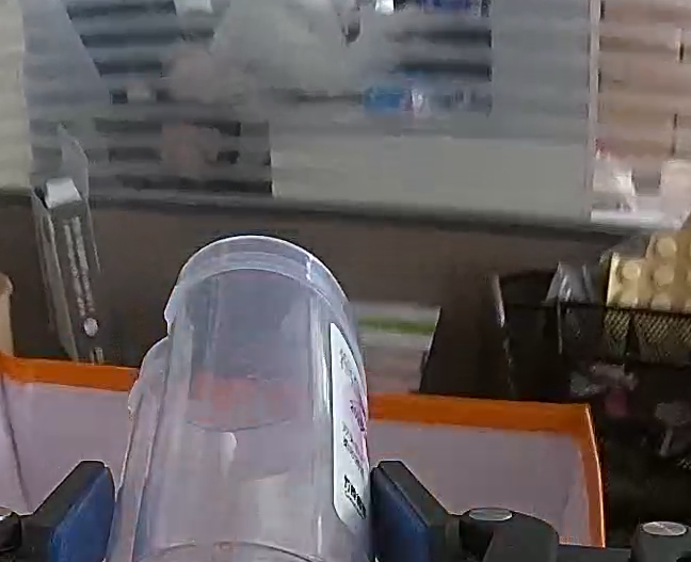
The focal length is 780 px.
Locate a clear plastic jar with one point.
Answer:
(255, 456)

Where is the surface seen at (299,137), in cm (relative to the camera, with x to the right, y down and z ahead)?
(-2.8, -9.0, 49.1)

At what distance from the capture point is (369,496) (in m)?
0.13

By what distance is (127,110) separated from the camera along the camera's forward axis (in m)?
0.51

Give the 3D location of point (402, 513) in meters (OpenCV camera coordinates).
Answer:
(0.009, 0.034, 0.115)

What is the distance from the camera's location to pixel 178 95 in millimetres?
497

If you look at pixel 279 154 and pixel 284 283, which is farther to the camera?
pixel 279 154

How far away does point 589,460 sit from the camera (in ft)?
0.98

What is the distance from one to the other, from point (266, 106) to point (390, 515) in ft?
1.31

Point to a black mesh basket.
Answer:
(671, 392)

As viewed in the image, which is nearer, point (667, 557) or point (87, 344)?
point (667, 557)

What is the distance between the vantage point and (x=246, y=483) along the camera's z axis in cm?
12.2

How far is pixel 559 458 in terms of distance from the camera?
32.1 cm

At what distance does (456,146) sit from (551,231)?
76 mm

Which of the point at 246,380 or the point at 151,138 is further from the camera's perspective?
the point at 151,138

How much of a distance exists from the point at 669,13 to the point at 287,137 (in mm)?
246

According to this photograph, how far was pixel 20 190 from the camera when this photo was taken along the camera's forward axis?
550mm

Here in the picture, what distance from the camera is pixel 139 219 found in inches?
20.87

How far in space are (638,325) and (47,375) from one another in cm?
31.9
